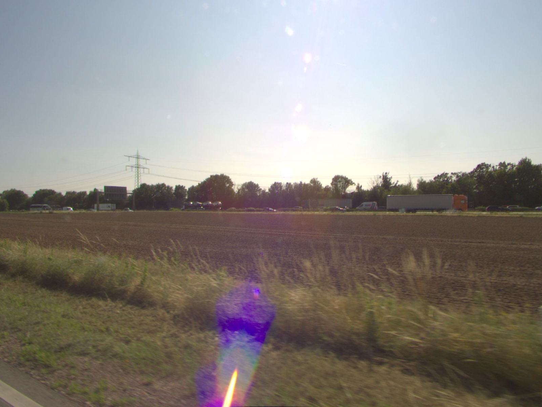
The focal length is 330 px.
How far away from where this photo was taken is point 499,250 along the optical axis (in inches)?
704

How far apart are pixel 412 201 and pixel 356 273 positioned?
71.6m

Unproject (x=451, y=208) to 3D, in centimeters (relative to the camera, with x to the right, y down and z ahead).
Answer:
(3906, 110, 7243)

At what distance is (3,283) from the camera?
7.34 m

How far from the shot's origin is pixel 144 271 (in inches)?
262

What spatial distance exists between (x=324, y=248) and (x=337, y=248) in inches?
26.3

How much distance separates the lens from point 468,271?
464 inches

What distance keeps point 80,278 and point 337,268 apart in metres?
8.20

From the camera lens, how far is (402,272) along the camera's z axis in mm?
11577

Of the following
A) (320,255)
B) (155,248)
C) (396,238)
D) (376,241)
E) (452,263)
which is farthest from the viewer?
(396,238)

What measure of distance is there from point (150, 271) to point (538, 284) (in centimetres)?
1081

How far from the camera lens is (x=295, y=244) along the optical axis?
19604 millimetres

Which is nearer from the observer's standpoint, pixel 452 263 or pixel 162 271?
pixel 162 271

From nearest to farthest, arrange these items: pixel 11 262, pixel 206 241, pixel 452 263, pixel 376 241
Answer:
pixel 11 262
pixel 452 263
pixel 206 241
pixel 376 241

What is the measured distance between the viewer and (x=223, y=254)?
1489 cm

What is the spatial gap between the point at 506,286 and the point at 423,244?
11.2m

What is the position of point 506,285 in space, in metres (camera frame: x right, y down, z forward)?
(6.74, 2.25, 9.52)

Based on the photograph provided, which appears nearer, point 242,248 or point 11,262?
point 11,262

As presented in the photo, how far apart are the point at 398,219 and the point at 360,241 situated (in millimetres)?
35287

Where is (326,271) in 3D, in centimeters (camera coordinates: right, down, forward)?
(194, 226, 1155)

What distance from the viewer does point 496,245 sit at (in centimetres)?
1961

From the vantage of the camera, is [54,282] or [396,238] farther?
[396,238]

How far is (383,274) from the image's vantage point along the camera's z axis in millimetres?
10976
